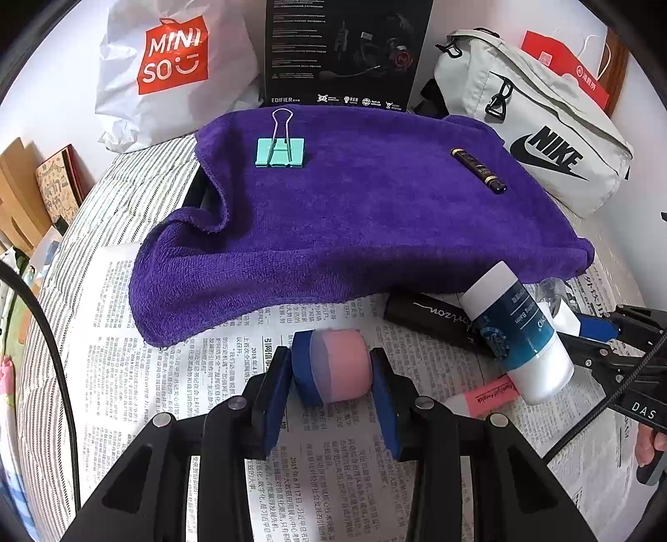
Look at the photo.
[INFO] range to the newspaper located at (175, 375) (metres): 0.114
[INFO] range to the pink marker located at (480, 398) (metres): 0.109
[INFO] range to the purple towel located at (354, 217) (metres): 0.175
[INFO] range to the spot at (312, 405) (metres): 0.108
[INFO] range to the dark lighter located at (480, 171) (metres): 0.228
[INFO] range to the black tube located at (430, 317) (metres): 0.134
